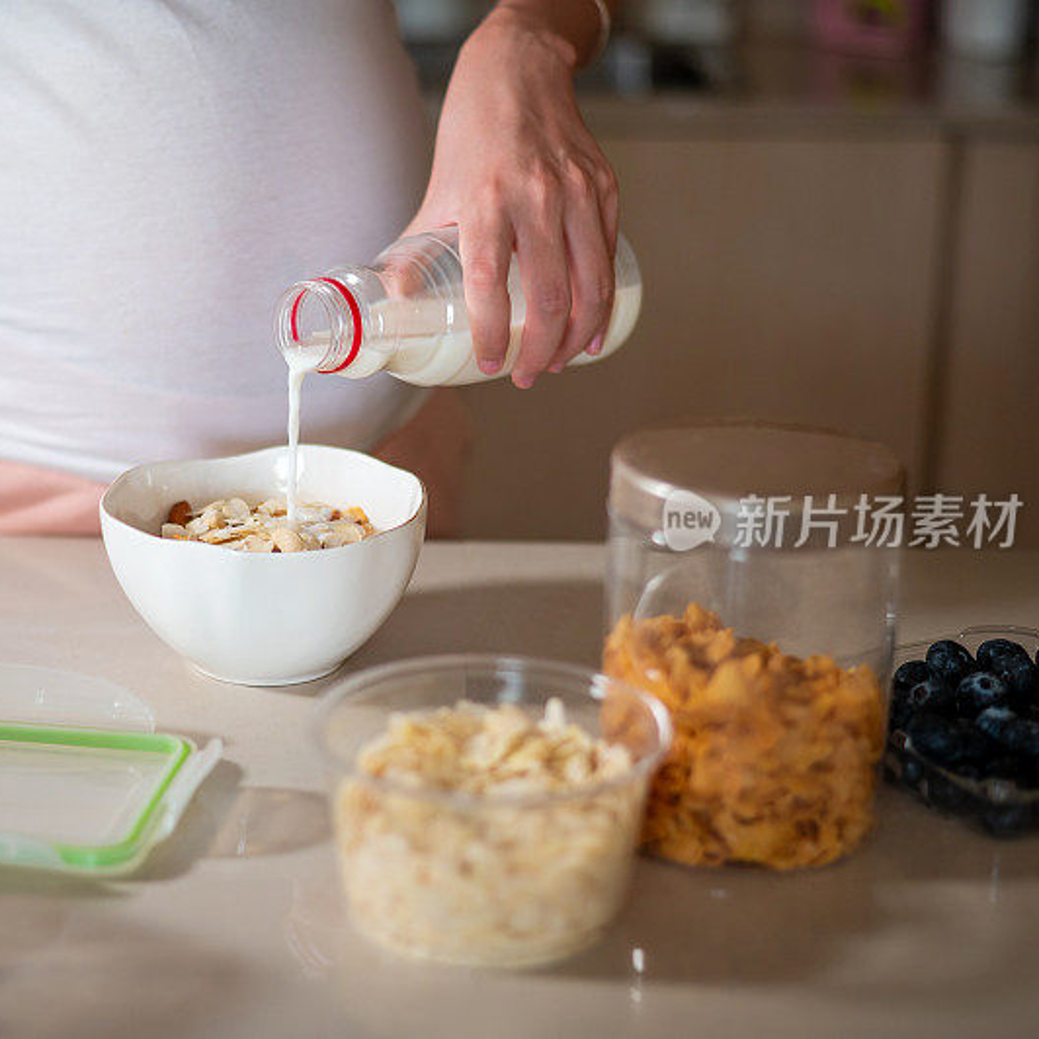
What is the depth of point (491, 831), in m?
0.603
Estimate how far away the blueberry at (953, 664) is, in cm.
76.5
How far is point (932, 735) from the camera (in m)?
0.708
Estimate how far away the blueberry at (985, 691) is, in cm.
73.0
